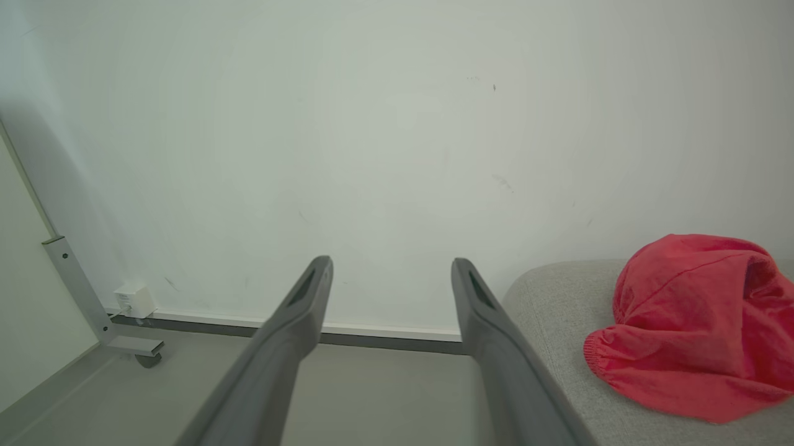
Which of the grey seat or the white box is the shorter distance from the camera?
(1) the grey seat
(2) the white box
1
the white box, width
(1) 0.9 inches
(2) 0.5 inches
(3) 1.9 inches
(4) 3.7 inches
4
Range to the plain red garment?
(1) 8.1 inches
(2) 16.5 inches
1
